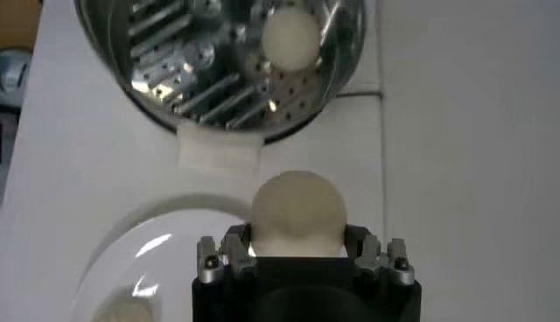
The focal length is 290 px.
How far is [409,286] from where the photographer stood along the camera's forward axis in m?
0.14

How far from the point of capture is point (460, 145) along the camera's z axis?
0.58 metres

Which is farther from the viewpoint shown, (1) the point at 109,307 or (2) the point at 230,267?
(1) the point at 109,307

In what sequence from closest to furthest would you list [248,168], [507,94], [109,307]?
[248,168] → [109,307] → [507,94]

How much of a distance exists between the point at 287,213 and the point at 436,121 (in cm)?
48.7

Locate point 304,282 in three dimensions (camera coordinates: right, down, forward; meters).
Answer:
(0.011, 0.060, 0.144)

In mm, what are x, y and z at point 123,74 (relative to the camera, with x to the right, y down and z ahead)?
(-179, -98, 319)

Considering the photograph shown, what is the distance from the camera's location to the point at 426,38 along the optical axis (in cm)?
61.1

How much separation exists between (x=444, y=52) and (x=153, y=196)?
64.4 cm

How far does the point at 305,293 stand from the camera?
5.14 inches

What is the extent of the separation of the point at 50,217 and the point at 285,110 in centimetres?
37.1

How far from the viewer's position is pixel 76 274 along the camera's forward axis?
0.40 metres

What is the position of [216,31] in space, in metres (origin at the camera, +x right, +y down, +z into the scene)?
(-0.084, -0.164, 0.358)

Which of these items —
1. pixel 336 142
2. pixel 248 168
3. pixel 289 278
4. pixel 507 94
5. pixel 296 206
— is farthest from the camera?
pixel 507 94

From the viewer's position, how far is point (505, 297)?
550 mm

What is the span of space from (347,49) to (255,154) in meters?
0.16

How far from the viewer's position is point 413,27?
1.990ft

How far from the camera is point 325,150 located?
20.36 inches

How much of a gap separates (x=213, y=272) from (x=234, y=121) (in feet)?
0.76

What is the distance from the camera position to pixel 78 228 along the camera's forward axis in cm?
41.4

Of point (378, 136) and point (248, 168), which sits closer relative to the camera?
point (248, 168)

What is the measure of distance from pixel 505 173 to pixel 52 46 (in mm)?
869
